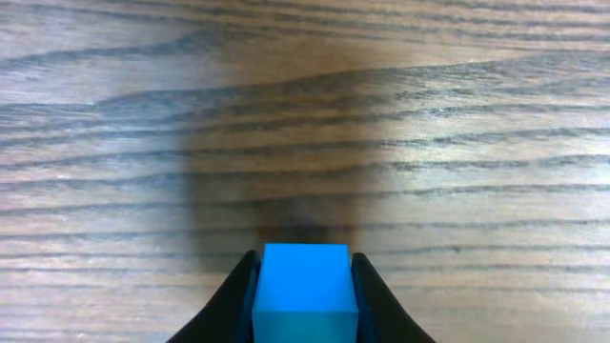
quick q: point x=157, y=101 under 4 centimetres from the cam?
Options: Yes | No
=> No
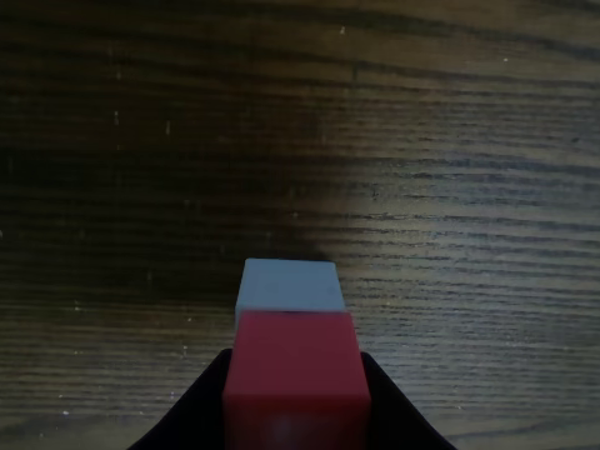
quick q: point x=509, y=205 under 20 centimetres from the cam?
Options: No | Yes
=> Yes
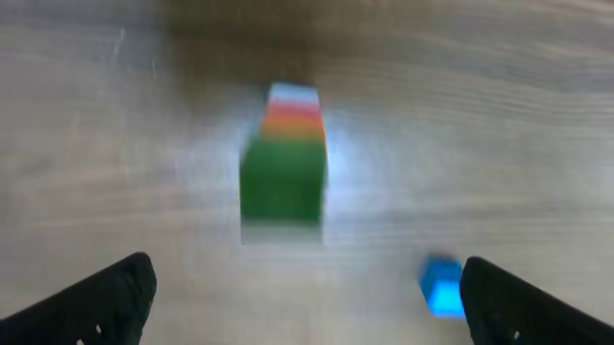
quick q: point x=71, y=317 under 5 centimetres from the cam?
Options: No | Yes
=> No
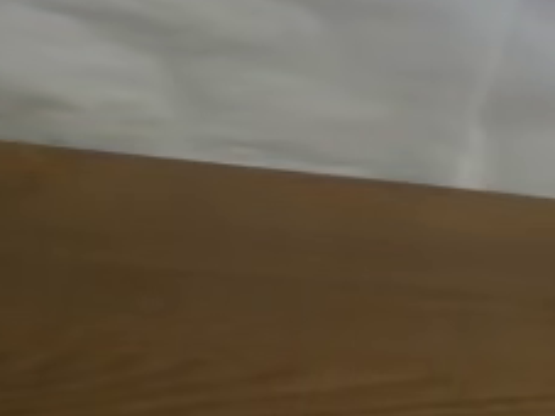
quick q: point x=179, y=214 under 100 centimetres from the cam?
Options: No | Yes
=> Yes
